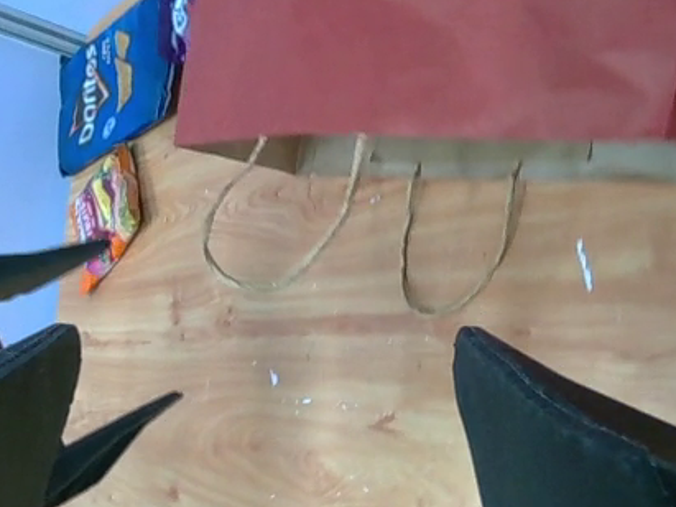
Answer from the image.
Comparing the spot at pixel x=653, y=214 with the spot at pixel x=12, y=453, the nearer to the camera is the spot at pixel x=12, y=453.
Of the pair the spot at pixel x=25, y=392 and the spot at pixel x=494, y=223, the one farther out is the spot at pixel x=494, y=223.
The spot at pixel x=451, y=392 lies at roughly 37.6 cm from the camera.
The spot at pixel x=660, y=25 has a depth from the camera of 21.9 cm.
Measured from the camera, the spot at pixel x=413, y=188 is 41.9 cm away.
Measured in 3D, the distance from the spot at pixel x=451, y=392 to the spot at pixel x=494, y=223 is 10.1 cm.
